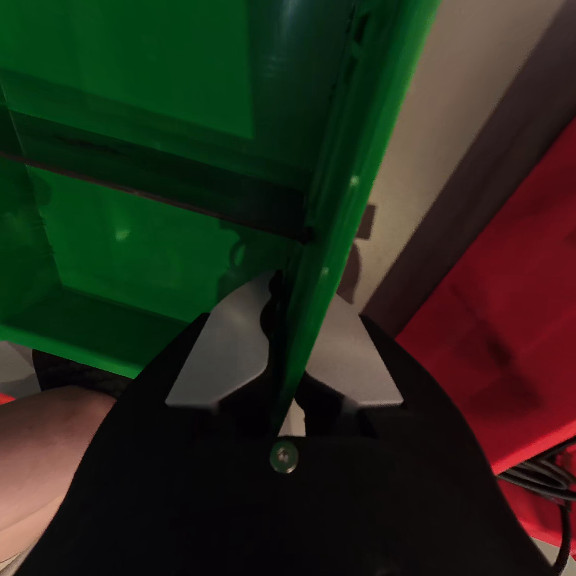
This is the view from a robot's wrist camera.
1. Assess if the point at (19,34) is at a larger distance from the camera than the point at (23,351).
No
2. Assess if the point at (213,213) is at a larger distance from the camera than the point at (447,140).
No
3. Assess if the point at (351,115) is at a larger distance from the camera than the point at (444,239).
No
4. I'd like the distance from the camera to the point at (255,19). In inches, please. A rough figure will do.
4 inches
